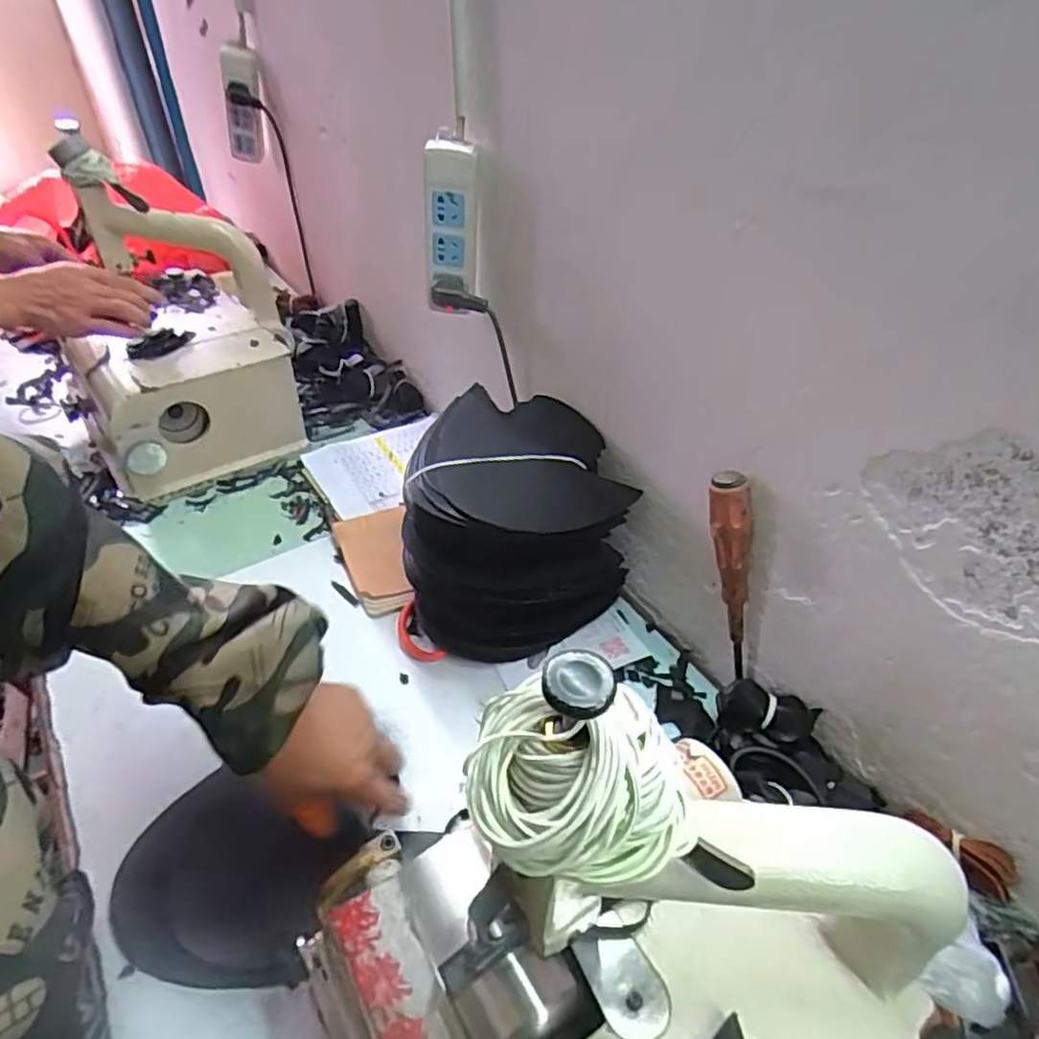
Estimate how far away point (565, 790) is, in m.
0.199
